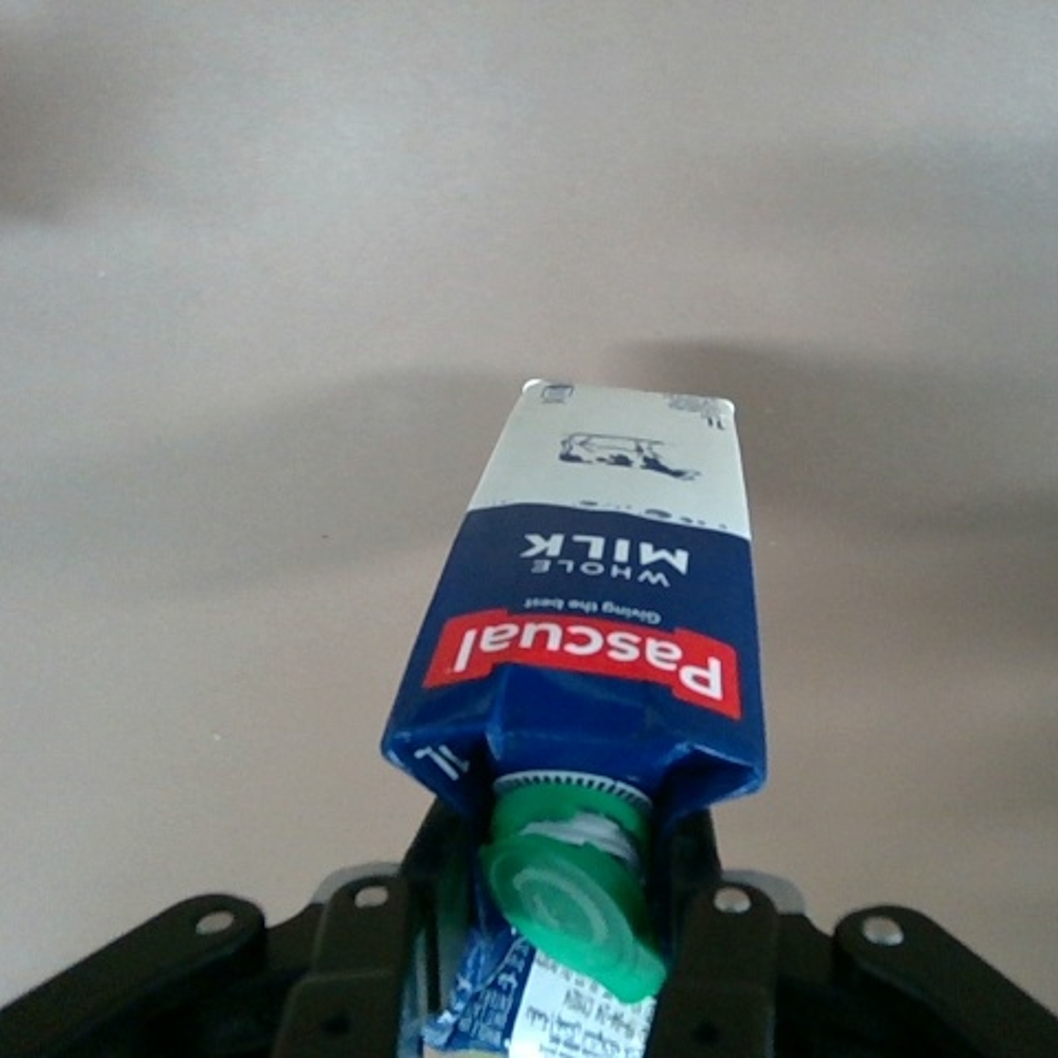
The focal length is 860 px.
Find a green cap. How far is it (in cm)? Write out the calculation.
Pixel: (571, 898)
Endpoints: (555, 783), (580, 971)
Span in the image = √((580 − 555)² + (971 − 783)²) = 190 px
Actual span ≈ 3.0 cm
Distance from the camera = focal length × actual span / span in the image = 860 × 3.0 / 190 = 13.6 cm
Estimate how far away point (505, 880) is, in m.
0.135
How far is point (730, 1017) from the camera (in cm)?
9.0
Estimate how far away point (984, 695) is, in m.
0.495
